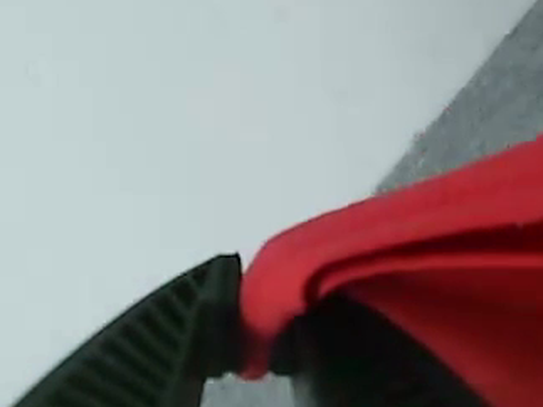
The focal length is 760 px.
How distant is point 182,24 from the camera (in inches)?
14.77

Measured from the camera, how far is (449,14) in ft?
1.355

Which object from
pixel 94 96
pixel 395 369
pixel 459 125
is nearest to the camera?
pixel 395 369

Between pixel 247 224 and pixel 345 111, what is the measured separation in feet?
0.292

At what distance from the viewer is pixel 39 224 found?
0.412 m

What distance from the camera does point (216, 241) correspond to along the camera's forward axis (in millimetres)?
453

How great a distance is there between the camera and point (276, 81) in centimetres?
40.8

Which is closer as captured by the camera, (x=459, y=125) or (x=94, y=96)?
(x=94, y=96)

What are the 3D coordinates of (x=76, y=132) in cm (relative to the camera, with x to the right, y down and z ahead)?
(-10.0, -3.7, 38.9)

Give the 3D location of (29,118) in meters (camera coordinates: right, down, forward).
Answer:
(-0.120, -0.042, 0.378)

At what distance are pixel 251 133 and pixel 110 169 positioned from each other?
79 mm

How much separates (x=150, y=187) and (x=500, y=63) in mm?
207

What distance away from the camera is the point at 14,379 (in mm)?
465

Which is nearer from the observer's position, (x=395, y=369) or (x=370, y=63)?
(x=395, y=369)

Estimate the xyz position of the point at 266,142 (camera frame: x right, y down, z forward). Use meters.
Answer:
(-0.003, -0.035, 0.426)

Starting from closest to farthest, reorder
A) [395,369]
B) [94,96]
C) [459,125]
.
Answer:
[395,369], [94,96], [459,125]

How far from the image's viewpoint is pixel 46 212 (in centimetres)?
40.9

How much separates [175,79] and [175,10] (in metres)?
0.037

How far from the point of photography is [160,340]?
11.1cm

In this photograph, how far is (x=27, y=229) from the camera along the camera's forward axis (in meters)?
0.412

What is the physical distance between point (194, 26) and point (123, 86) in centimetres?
4.7

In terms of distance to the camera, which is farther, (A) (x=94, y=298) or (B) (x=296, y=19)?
(A) (x=94, y=298)

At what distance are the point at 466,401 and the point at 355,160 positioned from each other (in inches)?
14.11
